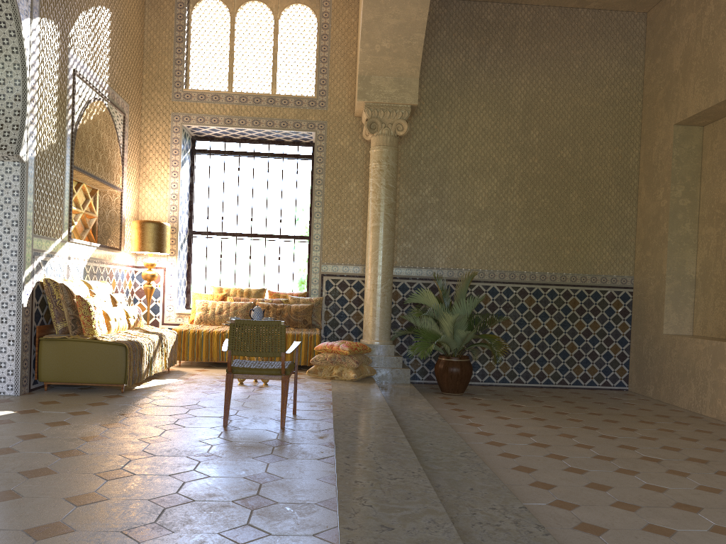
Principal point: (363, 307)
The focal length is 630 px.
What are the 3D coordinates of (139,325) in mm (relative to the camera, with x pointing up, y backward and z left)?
(-322, -10961, 3906)

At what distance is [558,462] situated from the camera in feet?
24.6

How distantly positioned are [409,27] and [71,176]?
6576 mm

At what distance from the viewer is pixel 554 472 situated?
7.03 metres

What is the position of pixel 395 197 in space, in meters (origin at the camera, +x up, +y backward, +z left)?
(2.23, -12.84, -0.67)

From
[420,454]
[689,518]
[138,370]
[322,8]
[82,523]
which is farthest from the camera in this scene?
[322,8]

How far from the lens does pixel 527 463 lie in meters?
7.39

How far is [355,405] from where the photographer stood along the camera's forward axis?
342 inches

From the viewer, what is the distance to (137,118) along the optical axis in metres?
13.0

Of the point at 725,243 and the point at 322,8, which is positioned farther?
the point at 322,8

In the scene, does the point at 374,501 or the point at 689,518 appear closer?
the point at 374,501

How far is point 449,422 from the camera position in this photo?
31.5ft

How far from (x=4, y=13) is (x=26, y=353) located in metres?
4.38

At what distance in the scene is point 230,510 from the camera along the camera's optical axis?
4.38 meters

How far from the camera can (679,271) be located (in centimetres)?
1260

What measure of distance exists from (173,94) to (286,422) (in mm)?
8850

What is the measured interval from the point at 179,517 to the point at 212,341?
8.11 metres

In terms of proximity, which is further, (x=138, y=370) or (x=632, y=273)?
(x=632, y=273)

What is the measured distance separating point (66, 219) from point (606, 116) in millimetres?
11119

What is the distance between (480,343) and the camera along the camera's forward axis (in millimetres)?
12458

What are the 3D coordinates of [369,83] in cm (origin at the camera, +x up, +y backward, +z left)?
(440, -1238, -13)

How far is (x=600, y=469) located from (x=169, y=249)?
29.7 feet

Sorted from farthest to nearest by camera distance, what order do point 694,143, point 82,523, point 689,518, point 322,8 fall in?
point 322,8 > point 694,143 > point 689,518 > point 82,523
